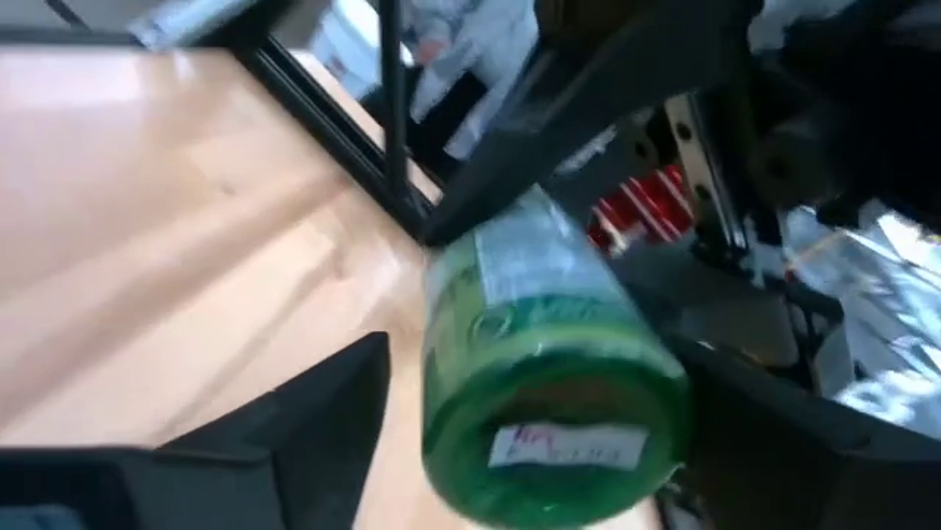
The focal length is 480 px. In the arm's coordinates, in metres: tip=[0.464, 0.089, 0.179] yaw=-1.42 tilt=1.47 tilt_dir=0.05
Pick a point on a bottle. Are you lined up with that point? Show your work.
Bottle: pixel (556, 390)
Going straight down, the gripper lands: below the picture
Gap right in the picture ≈ -0.009 m
Gap up in the picture ≈ -0.030 m (measured in the arm's xy plane; from this camera angle, the point appears above the landing spot)
Picture right, in the arm's axes = (cos(yaw), sin(yaw)) = (cos(-1.42), sin(-1.42)) = (0.150, -0.989)
Picture up, in the arm's axes = (-sin(yaw), cos(yaw)) = (0.989, 0.150)
Move = gap right × picture right + gap up × picture up = -0.009 × (0.150, -0.989) + (-0.030) × (0.989, 0.150) = (-0.031, 0.004) m
Goal = tip + move = (0.464, 0.089) + (-0.031, 0.004) = (0.433, 0.093) m
Distance to move = √((-0.031)² + 0.004²) = 0.031 m
Lined up (within 0.02 m)? 0.031 ≥ 0.02, so no
